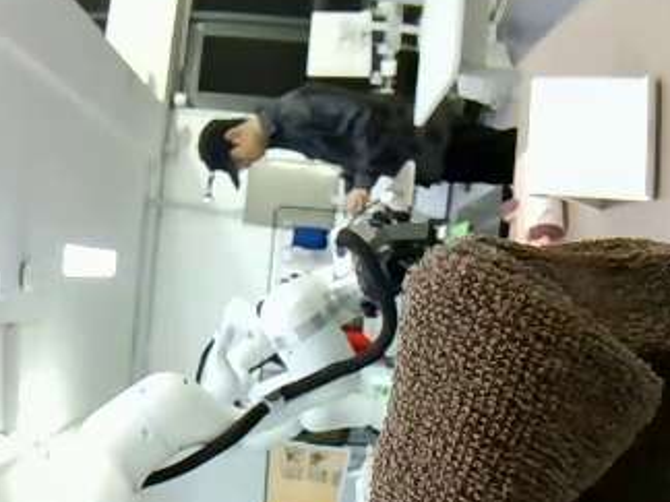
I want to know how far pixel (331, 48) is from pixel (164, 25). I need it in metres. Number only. 1.59
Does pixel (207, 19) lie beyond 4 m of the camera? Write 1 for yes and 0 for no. 1
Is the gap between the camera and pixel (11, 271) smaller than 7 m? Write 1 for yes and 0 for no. 1
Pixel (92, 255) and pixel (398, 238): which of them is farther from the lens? pixel (92, 255)
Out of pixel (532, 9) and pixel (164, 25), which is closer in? pixel (532, 9)
